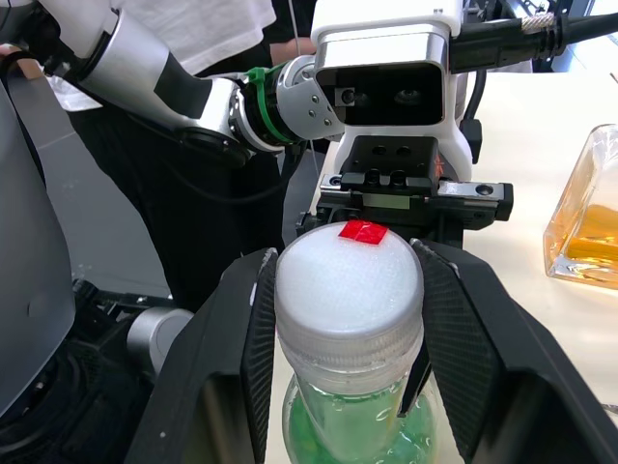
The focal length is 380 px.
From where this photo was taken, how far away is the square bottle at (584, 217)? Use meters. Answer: The camera is 0.275 m from the square bottle at (584, 217).
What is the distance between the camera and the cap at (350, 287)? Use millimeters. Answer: Close to 88 mm.
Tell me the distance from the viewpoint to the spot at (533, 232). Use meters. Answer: That's 0.350 m.
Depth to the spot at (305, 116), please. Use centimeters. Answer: Maybe 26.6 cm.
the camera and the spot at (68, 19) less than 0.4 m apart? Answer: Yes.
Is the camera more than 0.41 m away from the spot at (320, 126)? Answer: No.
